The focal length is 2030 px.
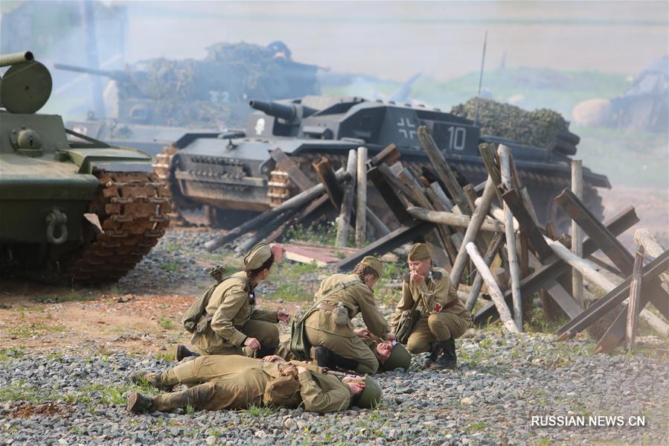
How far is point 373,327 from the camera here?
45.9 ft

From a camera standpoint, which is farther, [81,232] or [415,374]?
[81,232]

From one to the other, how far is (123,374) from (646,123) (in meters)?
63.1

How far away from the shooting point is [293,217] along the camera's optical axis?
1179 inches

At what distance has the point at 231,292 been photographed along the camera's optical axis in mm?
13141

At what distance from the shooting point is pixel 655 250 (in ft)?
55.8

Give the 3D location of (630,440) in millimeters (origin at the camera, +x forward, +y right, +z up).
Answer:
(10914, 1590, -1166)

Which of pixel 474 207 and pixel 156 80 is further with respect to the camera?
pixel 156 80

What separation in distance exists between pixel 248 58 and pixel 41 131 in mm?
49591

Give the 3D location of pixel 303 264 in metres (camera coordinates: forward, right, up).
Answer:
(25.81, -0.39, -0.53)

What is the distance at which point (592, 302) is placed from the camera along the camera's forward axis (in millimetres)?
18844

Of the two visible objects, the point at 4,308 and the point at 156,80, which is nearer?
the point at 4,308

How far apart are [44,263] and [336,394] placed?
1115 centimetres

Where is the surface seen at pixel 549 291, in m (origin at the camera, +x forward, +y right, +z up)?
(17.84, 1.89, -0.60)

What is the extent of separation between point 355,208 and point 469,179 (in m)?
9.38

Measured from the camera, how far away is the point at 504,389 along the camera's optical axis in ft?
43.1

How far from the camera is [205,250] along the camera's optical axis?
29.1 meters

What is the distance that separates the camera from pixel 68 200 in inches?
821

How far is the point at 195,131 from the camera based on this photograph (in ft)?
124

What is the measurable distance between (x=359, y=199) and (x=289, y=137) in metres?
8.86

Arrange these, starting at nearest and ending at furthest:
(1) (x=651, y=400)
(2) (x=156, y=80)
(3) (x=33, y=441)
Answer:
(3) (x=33, y=441) → (1) (x=651, y=400) → (2) (x=156, y=80)

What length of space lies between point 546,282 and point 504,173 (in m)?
1.14

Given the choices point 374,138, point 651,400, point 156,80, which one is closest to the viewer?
point 651,400
